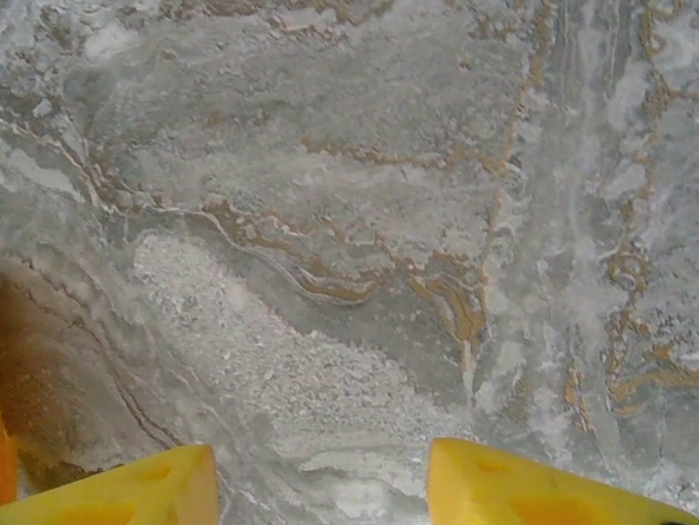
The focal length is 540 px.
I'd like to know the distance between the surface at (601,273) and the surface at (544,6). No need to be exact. 78 mm
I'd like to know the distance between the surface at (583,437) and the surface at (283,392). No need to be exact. 110 mm
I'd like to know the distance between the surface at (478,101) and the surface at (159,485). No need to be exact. 141 mm
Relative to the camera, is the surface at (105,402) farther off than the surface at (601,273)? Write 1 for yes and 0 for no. 1
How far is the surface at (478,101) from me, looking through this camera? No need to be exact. 168 mm
